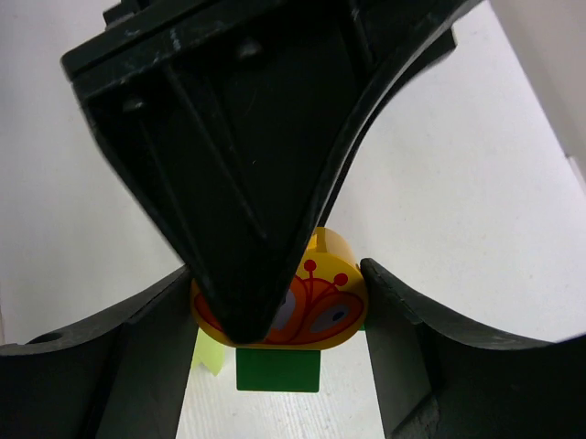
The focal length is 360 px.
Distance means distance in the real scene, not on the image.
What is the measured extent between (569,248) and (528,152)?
0.142 m

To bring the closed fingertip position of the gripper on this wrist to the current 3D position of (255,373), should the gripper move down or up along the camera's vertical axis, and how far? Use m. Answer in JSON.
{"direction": "down", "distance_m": 0.039}

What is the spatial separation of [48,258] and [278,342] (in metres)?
0.260

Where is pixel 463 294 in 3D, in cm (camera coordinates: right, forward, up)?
(19.0, 40.4, -8.2)

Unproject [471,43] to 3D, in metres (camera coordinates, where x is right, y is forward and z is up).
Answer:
(0.266, 0.540, 0.270)

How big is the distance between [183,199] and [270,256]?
2.8 centimetres

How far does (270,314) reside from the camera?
0.105 meters

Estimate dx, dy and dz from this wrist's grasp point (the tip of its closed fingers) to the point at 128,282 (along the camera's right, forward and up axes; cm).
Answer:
(-13.7, 16.0, -3.2)

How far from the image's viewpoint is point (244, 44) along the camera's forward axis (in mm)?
78

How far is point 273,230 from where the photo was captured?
9.7 centimetres

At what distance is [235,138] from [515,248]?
46.3 cm

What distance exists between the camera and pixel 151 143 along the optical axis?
9.1 cm

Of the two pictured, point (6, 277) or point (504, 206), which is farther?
point (504, 206)

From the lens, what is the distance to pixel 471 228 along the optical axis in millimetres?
435

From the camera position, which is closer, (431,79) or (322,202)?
(322,202)

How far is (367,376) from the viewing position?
0.345 metres

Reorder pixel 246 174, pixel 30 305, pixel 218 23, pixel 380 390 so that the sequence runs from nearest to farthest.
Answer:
pixel 218 23 < pixel 246 174 < pixel 380 390 < pixel 30 305

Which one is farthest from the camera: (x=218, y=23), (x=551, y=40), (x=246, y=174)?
(x=551, y=40)

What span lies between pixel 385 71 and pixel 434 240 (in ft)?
1.217

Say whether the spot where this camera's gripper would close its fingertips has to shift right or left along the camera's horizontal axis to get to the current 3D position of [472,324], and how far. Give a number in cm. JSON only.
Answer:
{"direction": "right", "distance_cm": 4.6}

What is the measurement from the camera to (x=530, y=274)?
44.1 cm

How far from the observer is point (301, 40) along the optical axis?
0.082 m

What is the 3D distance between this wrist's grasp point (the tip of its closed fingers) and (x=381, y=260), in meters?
0.258

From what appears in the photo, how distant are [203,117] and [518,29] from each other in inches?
26.76

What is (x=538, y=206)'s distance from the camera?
481 millimetres

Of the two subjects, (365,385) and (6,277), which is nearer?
(6,277)

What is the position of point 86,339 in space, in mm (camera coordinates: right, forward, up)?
(-43, 73, -24)
